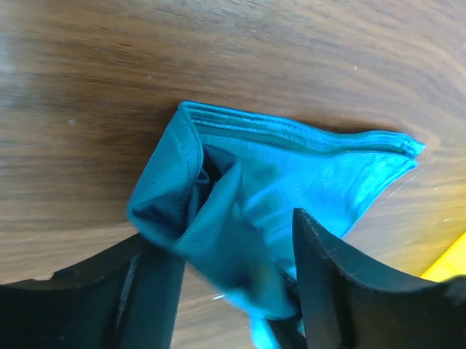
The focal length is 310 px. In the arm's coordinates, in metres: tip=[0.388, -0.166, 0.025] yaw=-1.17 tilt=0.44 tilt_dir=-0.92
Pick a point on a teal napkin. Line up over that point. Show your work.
Teal napkin: pixel (225, 178)
Spot straight below the gripper: (240, 212)
Offset right in the picture ≈ -0.008 m
Offset up in the picture ≈ 0.030 m
Picture right, in the arm's axes = (cos(yaw), sin(yaw)) = (cos(-1.17), sin(-1.17)) = (0.390, -0.921)
Picture up, in the arm's axes = (-sin(yaw), cos(yaw)) = (0.921, 0.390)
Move = offset right * picture right + offset up * picture up = -0.008 * (0.390, -0.921) + 0.030 * (0.921, 0.390) = (0.025, 0.019) m
Goal = tip + move = (0.388, -0.166) + (0.025, 0.019) = (0.413, -0.147) m
Length of the move = sqrt(0.025^2 + 0.019^2) = 0.031 m
Lined up before moving (within 0.02 m)? 0.031 >= 0.02, so no
